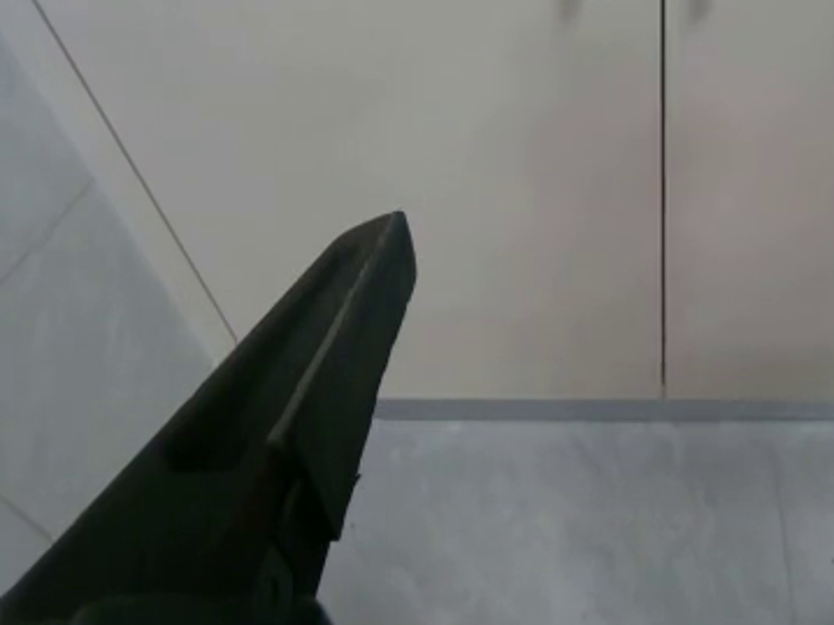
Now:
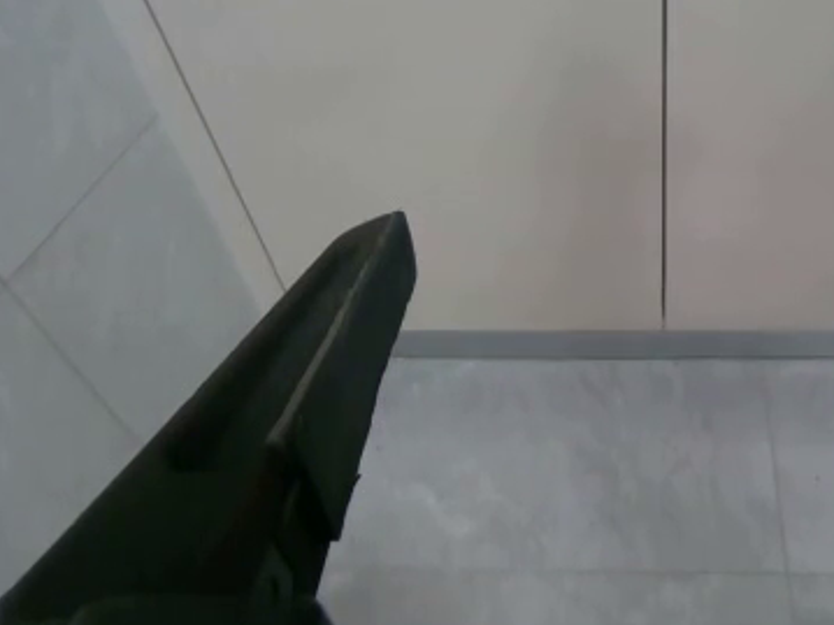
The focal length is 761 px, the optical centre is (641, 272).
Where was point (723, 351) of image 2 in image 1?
[728, 413]
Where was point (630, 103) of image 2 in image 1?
[625, 168]
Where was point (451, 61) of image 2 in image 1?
[421, 124]
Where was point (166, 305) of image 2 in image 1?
[105, 394]
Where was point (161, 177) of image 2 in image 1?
[98, 251]
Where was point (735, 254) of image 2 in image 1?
[742, 322]
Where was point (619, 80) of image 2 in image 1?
[612, 143]
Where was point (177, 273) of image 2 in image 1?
[119, 355]
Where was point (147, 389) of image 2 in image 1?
[82, 491]
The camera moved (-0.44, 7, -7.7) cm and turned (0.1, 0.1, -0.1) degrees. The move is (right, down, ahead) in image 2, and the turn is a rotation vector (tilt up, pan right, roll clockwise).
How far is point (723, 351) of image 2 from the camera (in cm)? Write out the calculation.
Same point in image 1: (728, 413)
Lens distortion: small
Without the rotation = (728, 413) rotated by (-0.1, -0.1, 0.1) degrees = (726, 414)
Disparity in y = 414 − 351 = 63 px
Pixels from centre = 414 − 272 = 142 px
Depth = (focal length × move down − pixels from centre × move ahead) / disparity = (761 × 7 − 142 × (-7.7)) / 63 = (5327 − (-1093.4)) / 63 = 6420.4 / 63 = 101.9 cm
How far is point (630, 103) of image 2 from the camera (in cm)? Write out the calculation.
Same point in image 1: (625, 168)
Lens distortion: small
Without the rotation = (625, 168) rotated by (-0.1, -0.1, 0.1) degrees = (624, 169)
Disparity in y = 169 − 103 = 66 px
Pixels from centre = 169 − 272 = -103 px
Depth = (focal length × move down − pixels from centre × move ahead) / disparity = (761 × 7 − (-103) × (-7.7)) / 66 = (5327 − 793.1) / 66 = 4533.9 / 66 = 68.7 cm
